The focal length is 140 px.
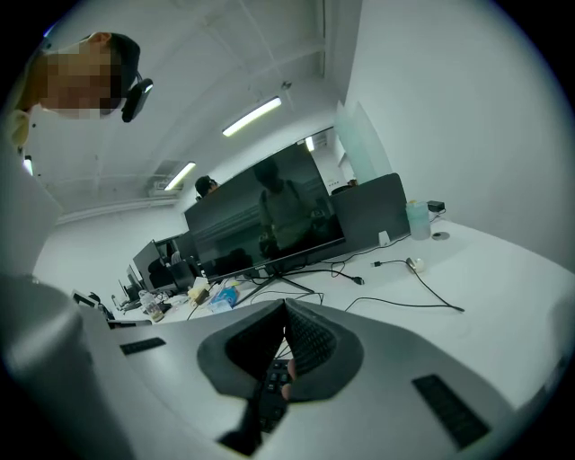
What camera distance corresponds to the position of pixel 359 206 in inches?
17.44

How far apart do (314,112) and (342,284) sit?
10.789 feet

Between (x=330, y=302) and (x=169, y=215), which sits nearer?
(x=330, y=302)

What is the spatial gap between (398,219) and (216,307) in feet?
2.508

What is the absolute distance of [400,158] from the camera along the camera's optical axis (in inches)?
48.25

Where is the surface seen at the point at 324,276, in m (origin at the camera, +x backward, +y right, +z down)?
(-0.447, 0.136, 0.151)

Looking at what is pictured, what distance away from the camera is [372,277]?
330 millimetres

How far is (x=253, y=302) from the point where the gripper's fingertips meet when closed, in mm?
424

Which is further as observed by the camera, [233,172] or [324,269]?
[233,172]

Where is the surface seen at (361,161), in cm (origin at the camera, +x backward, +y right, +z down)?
(-194.9, 128.2, -120.9)

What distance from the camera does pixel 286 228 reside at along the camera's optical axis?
43.1 centimetres

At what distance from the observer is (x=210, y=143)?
9.321 ft

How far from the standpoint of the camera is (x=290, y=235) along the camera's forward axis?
0.430 meters

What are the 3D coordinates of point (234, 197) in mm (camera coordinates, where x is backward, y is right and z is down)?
(-467, -184, -130)

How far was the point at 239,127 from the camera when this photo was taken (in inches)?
79.88

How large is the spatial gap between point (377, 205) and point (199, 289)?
0.964 meters

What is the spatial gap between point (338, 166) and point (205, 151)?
341.1 cm

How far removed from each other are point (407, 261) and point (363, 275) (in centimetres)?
12.9

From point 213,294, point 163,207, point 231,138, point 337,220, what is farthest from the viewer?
point 163,207

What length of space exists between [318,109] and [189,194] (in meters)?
4.022

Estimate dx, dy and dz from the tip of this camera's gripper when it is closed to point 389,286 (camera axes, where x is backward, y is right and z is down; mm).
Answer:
(-162, 260, 77)

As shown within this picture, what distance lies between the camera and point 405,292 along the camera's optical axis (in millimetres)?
225

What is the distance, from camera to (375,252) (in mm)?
441

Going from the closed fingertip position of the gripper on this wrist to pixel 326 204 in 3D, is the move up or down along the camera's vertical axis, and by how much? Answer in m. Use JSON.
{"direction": "up", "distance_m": 0.138}

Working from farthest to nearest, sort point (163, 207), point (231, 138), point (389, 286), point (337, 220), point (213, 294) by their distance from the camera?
point (163, 207)
point (231, 138)
point (213, 294)
point (337, 220)
point (389, 286)

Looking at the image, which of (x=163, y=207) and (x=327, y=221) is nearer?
(x=327, y=221)

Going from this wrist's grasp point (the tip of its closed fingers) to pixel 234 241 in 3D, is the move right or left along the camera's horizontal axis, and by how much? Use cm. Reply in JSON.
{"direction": "left", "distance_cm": 18.3}
